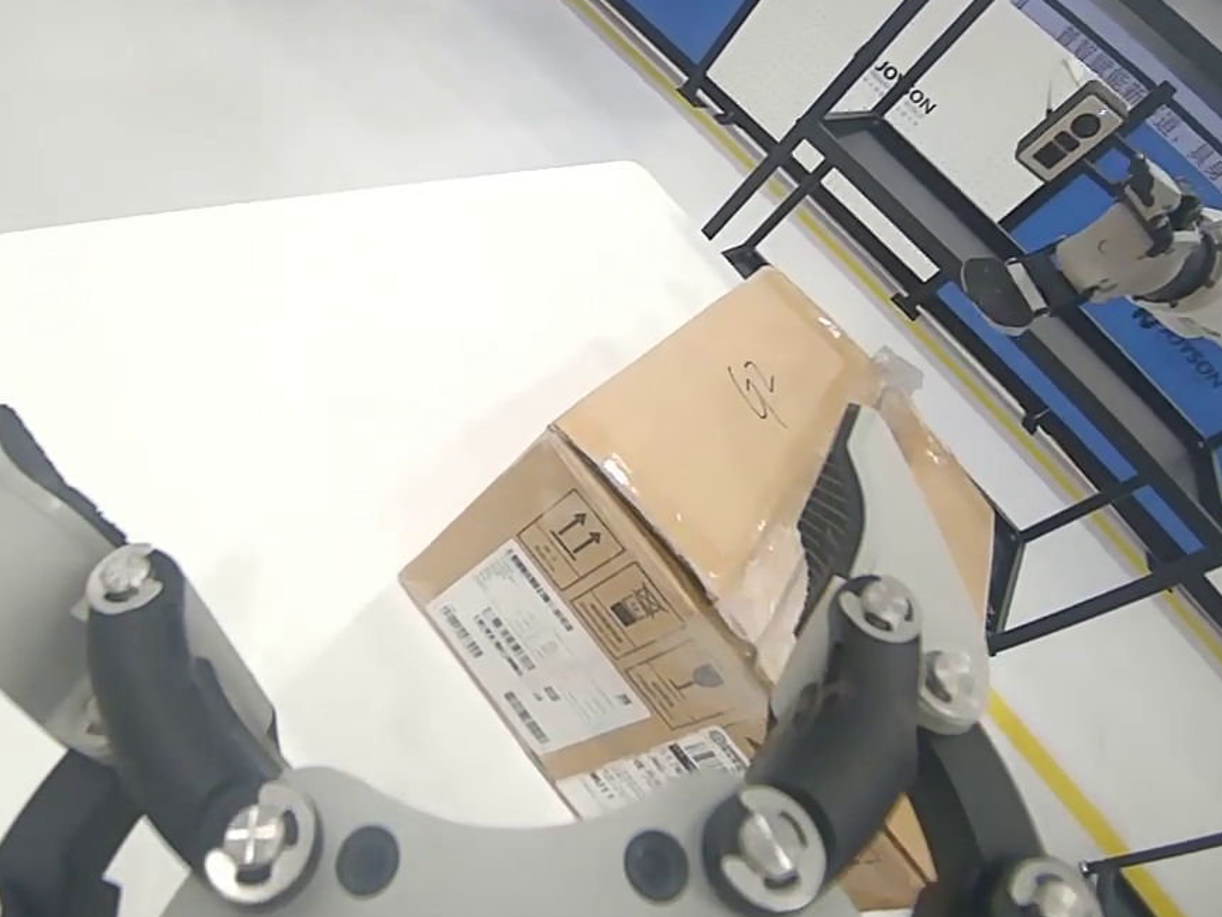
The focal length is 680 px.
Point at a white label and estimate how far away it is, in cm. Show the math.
Location: (527, 651)
Endpoints: (468, 574), (595, 736)
Span in the image = √((595 - 468)² + (736 - 574)²) = 206 px
Physical span ≈ 9.8 cm
Distance from the camera = focal length × physical span / span in the image = 680 × 9.8 / 206 = 32.3 cm
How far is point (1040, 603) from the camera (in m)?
2.031
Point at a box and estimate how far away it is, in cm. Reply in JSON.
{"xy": [620, 593], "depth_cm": 28.1}
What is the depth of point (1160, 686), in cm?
207.8
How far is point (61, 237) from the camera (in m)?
0.400
